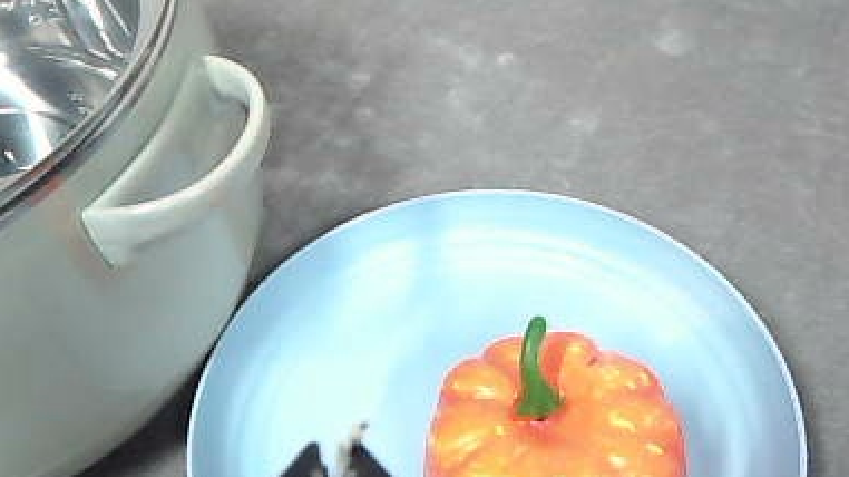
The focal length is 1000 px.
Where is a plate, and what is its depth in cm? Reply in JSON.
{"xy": [337, 299], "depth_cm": 39.3}
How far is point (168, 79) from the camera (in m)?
0.308
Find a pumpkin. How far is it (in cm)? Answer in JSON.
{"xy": [558, 469], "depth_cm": 28.4}
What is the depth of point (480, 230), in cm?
39.5
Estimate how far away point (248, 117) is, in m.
0.328
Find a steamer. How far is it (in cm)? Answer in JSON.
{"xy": [5, 299], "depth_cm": 28.1}
